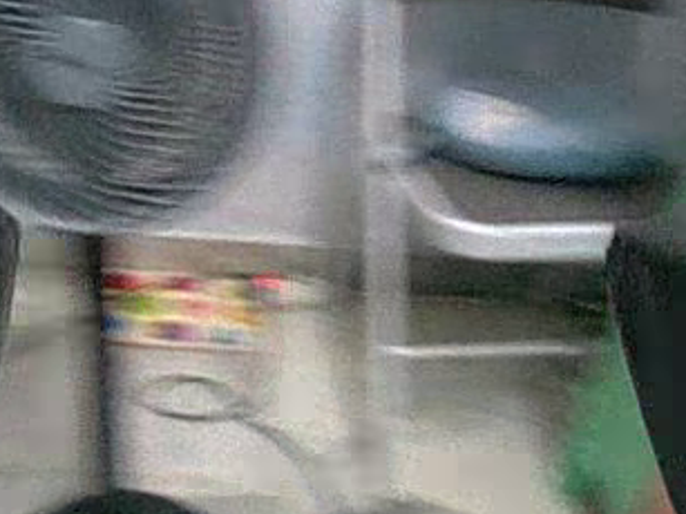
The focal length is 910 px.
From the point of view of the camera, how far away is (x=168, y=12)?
1.938 ft

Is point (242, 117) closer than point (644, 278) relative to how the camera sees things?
No

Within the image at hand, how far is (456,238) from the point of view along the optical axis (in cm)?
96.5

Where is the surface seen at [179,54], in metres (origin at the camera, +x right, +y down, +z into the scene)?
(-0.109, -0.136, 0.599)

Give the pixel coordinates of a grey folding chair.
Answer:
(521,92)

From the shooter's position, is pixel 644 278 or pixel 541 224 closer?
pixel 644 278

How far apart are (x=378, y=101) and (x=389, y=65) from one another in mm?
57

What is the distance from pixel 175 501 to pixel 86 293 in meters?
0.363

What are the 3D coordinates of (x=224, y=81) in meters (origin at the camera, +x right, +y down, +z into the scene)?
(-0.080, -0.119, 0.607)

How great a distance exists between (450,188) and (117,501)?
48.2 cm

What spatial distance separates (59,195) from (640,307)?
0.567 metres

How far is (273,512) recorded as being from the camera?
1.098 meters

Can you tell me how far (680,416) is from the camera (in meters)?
0.093

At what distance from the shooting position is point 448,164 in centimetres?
106.3

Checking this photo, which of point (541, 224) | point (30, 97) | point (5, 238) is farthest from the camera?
point (541, 224)

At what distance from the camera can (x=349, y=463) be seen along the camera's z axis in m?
1.177

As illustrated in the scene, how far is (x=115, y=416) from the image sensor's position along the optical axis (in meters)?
0.848

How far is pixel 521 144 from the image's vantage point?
1.027m
